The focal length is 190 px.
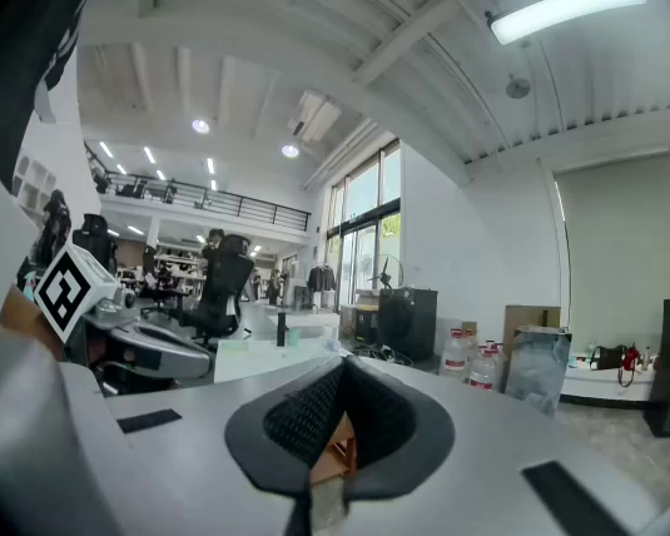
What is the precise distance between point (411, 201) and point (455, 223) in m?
1.11

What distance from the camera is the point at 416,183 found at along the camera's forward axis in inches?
132.23

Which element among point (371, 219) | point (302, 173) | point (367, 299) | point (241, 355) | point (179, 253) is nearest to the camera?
point (241, 355)

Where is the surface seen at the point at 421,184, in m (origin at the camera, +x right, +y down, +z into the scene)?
(1.638, -1.600, 3.250)

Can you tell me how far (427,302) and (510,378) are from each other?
1.30 meters

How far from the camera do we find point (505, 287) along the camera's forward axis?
74.04 inches

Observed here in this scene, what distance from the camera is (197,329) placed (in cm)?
160.7

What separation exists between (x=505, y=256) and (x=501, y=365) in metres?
1.37

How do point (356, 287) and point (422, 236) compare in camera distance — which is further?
point (356, 287)

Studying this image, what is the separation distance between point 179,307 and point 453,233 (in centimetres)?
353.4

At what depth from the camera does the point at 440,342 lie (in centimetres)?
245.9

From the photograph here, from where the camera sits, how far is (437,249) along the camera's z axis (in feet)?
9.32

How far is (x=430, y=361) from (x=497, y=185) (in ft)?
8.52

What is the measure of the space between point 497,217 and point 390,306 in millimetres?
1950

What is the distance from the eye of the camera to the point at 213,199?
6494 mm

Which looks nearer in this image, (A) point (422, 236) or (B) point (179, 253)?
(A) point (422, 236)

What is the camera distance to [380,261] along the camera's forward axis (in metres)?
4.54

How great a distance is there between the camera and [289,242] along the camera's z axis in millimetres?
7920

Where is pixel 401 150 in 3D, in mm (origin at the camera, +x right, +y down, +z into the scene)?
(1493, -2692, 3792)

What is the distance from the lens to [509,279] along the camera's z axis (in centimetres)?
184.8

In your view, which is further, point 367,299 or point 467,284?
point 367,299

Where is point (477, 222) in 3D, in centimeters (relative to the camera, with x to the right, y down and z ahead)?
(204.7, -66.3, 228.5)

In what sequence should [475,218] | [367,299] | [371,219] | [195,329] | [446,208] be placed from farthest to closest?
[371,219] > [367,299] > [446,208] > [475,218] > [195,329]
